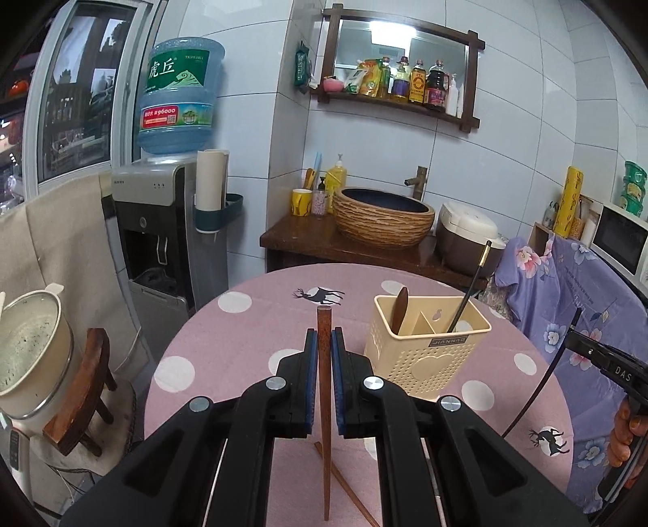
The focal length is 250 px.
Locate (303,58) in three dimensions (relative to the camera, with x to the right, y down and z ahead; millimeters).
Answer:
(-73, -754, 634)

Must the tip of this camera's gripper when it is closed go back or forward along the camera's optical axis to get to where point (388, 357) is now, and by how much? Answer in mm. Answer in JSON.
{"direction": "forward", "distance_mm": 109}

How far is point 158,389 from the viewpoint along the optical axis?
0.267 metres

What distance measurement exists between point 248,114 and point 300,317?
666mm

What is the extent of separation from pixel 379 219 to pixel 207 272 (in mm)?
603

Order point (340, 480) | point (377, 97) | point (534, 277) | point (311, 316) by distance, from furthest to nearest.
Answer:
point (377, 97) → point (534, 277) → point (311, 316) → point (340, 480)

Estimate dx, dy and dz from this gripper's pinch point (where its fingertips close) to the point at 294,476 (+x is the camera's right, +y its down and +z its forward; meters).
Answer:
(-0.034, 0.196, 0.077)

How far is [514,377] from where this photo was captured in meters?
0.350

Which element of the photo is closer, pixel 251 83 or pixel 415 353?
pixel 415 353

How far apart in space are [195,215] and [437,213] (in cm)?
102.5

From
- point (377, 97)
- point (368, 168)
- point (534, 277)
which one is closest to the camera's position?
point (534, 277)

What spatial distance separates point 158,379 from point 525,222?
1556 millimetres

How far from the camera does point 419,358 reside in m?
0.246

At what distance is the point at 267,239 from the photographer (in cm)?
79.1

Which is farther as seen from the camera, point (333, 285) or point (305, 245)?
point (305, 245)

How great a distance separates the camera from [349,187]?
0.969 metres

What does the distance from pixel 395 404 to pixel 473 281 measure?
29.3 cm

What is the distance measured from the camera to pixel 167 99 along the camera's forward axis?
455mm

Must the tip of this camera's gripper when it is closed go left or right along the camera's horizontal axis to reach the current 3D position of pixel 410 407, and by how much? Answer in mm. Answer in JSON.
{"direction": "right", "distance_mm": 25}

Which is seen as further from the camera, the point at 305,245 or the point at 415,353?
the point at 305,245

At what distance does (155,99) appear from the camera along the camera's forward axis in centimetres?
44.3

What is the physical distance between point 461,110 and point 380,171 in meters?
0.494

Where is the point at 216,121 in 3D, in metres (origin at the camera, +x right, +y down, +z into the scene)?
(-0.377, -0.524, 0.688)

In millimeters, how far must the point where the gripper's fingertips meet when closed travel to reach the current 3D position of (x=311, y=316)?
345

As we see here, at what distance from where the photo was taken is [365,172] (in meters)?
1.066

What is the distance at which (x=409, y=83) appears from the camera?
77.0 cm

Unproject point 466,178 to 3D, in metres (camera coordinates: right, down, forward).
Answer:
(0.672, -0.441, 0.978)
